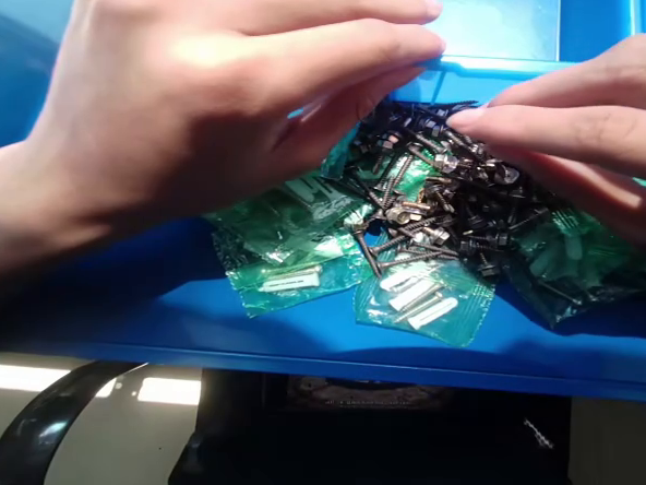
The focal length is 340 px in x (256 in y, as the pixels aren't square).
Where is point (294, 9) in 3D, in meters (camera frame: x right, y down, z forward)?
(-0.008, -0.075, 0.073)

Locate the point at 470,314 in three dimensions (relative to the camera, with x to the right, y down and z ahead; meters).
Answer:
(0.068, 0.042, 0.159)

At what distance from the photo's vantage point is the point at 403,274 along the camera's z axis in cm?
16.1

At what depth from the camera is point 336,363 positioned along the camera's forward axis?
0.177 metres

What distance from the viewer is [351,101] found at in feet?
0.346

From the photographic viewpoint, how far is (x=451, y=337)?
6.36 inches

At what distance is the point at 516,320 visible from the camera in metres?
0.157

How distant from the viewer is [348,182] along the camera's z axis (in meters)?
0.151

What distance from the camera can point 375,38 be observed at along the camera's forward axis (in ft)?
0.244

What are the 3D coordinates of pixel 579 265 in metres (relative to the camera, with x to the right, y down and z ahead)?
(0.115, 0.015, 0.144)

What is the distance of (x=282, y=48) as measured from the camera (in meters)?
0.067

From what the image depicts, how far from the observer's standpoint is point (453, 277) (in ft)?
0.520
